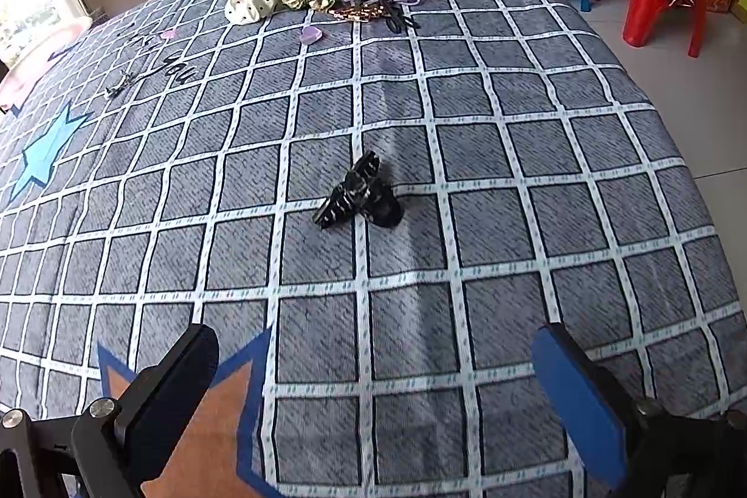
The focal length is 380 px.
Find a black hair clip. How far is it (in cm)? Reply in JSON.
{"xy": [365, 194], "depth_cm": 15.8}
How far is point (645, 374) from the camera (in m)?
0.115
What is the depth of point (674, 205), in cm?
14.8
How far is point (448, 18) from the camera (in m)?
0.250
